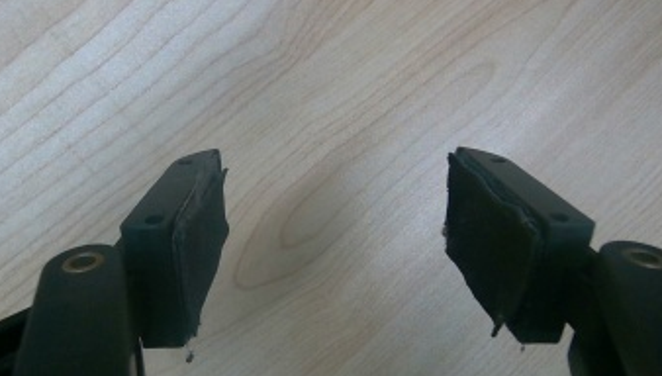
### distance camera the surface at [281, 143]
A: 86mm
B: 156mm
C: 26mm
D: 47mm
B

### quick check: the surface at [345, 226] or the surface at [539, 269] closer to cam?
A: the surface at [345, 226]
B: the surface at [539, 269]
B

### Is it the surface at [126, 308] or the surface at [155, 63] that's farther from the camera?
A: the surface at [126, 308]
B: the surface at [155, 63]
B

